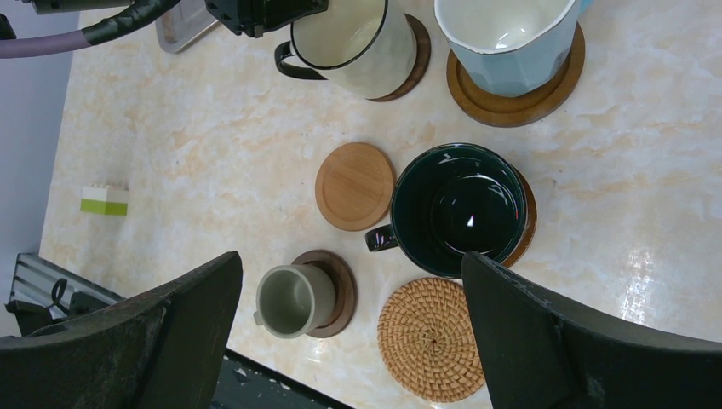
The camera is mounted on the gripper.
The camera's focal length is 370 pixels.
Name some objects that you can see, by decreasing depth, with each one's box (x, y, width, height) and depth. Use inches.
- gray metal tray: [156, 0, 63, 54], 20.3 in
- white mug: [254, 265, 82, 74], 14.9 in
- round wooden coaster: [315, 142, 80, 89], 14.7 in
- round wooden coaster: [292, 250, 66, 88], 14.6 in
- round wooden coaster: [369, 14, 62, 88], 13.9 in
- woven wicker coaster: [377, 279, 107, 123], 13.0 in
- dark green mug: [365, 143, 163, 135], 12.8 in
- round wooden coaster: [447, 24, 139, 103], 12.5 in
- round wooden coaster: [501, 169, 36, 99], 11.7 in
- white mug: [275, 0, 141, 99], 11.0 in
- light blue cup: [434, 0, 159, 97], 10.3 in

